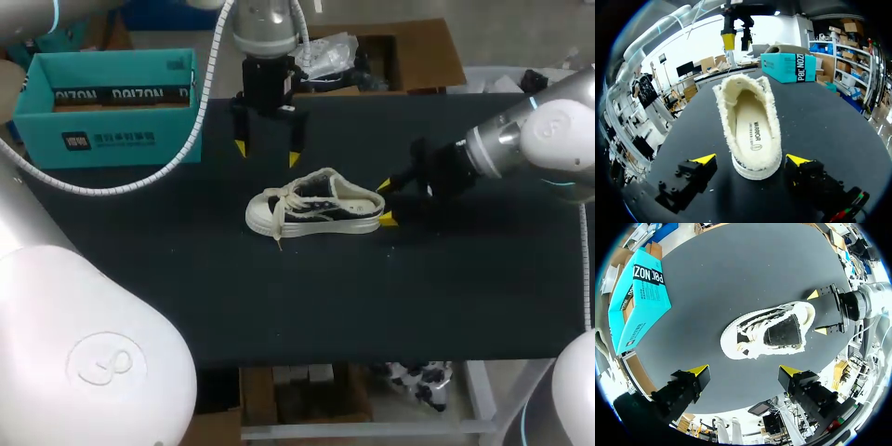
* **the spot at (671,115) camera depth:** 1.72 m
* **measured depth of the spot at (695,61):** 2.53 m
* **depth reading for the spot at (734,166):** 0.14 m
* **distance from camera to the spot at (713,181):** 0.12 m
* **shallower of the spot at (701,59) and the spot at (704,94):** the spot at (704,94)
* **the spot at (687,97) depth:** 2.59 m
